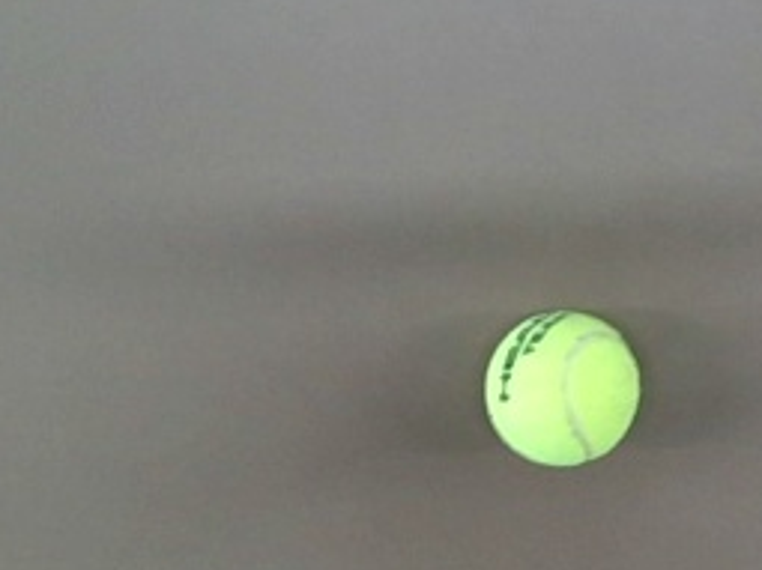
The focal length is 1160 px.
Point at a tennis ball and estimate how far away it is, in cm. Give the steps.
Position in the image: (560, 383)
Edge pixels: (561, 311), (561, 467)
Span in the image = 467 - 311 = 156 px
Actual span ≈ 6.5 cm
Depth = focal length * actual span / span in the image = 1160 * 6.5 / 156 = 48.3 cm
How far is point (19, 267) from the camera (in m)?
0.510
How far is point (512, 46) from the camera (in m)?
0.487
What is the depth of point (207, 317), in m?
0.517
